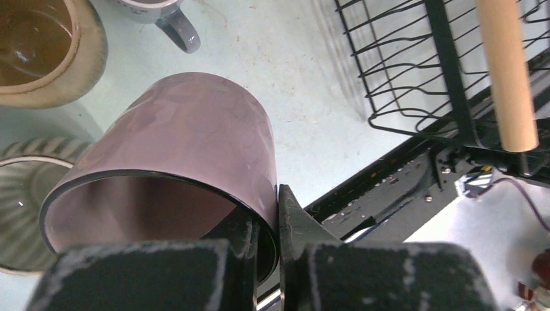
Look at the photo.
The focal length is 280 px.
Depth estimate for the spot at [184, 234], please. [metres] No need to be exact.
Approx. 0.15 m
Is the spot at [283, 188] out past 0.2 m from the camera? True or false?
False
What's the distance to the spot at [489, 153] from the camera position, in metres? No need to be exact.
Approx. 0.44 m
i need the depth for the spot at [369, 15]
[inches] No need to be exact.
Approx. 14 in
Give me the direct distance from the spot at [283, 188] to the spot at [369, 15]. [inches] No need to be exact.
Approx. 12 in
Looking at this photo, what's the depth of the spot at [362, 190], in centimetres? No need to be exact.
Approx. 40 cm
